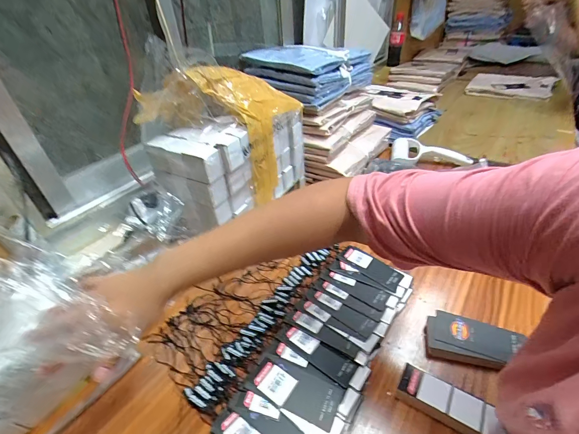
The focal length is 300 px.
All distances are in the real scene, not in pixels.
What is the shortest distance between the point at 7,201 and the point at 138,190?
173 millimetres

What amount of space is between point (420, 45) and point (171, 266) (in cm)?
174.9

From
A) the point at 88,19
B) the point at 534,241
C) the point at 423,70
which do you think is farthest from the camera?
the point at 423,70

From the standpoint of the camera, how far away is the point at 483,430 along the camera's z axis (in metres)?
0.320

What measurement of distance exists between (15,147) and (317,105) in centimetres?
52.3

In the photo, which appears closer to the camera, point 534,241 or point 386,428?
point 534,241

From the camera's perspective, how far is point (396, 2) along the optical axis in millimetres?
1116

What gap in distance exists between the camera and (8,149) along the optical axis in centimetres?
42.4

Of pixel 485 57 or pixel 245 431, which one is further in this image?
pixel 485 57

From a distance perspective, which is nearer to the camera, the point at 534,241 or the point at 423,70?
the point at 534,241

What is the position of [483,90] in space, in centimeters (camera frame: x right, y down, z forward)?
(75.8, -49.5, 118.8)

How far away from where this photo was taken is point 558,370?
0.708ft

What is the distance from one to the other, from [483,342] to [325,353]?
20.8 cm

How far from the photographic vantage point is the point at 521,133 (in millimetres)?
881

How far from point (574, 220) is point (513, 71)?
1.582 meters

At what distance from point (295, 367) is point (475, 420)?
0.202 m

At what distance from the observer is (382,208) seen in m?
0.294

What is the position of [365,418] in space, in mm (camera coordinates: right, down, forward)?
(89, 235, 356)

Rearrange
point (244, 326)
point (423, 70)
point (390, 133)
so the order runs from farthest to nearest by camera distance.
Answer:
1. point (423, 70)
2. point (390, 133)
3. point (244, 326)

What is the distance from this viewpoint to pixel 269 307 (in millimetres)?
477

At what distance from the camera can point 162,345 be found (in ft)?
1.464

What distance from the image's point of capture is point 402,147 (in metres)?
0.846

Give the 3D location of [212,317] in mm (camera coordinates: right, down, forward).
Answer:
(-121, 157, 477)
